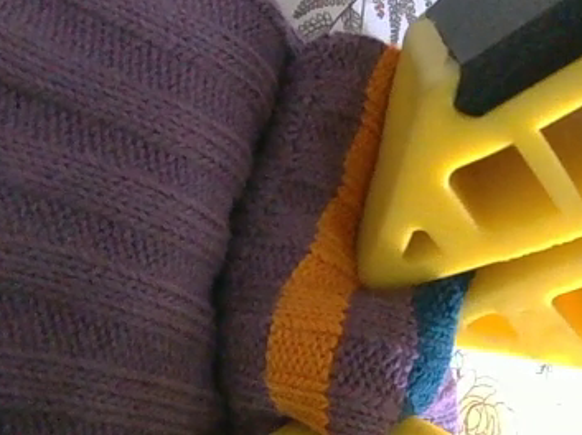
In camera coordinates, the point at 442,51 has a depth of 2.9 inches.
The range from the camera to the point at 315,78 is 3.7 inches.
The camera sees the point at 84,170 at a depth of 3.3 inches.
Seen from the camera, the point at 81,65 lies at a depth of 3.3 inches.
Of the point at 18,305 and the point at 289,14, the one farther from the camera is the point at 289,14.
